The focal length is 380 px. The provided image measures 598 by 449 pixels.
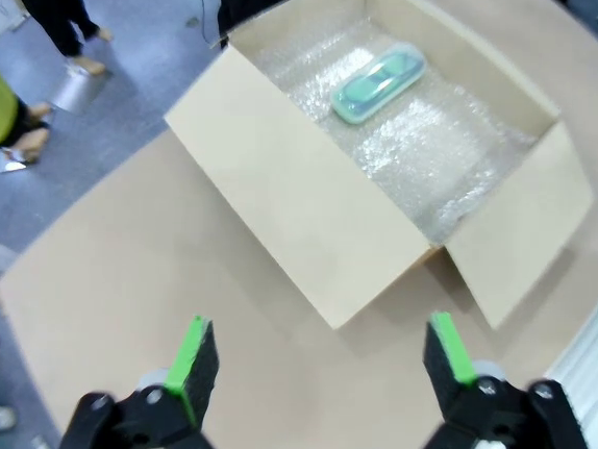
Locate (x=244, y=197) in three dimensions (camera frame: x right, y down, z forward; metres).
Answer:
(-0.060, -0.030, 0.410)

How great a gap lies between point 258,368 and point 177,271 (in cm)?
15.6

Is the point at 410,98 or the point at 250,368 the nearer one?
the point at 250,368

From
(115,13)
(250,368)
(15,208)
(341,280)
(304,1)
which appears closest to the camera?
(341,280)

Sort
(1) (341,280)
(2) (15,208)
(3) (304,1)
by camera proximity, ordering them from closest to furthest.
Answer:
(1) (341,280)
(3) (304,1)
(2) (15,208)

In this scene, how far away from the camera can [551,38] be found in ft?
1.832

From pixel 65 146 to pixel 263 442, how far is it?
1.778 meters

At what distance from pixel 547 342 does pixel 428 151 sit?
303 millimetres

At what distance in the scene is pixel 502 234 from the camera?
359mm

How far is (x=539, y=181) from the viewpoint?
0.370 metres

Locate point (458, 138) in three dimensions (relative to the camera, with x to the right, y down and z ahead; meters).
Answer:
(0.222, -0.120, 0.485)

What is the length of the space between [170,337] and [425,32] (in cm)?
54.6

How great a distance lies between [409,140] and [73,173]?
162.2 cm

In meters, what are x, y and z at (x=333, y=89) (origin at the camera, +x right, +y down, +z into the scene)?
(0.050, -0.195, 0.520)

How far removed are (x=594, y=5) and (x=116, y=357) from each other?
319.9cm

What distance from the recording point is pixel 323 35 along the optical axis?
1.766ft

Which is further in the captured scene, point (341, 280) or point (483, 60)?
point (483, 60)

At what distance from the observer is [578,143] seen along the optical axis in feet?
1.592

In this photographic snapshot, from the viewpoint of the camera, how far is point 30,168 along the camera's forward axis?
158.3cm

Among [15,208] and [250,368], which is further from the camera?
[15,208]

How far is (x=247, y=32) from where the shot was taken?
46.1 centimetres

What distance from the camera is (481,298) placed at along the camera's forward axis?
1.168ft

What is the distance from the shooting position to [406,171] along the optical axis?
47.4 cm
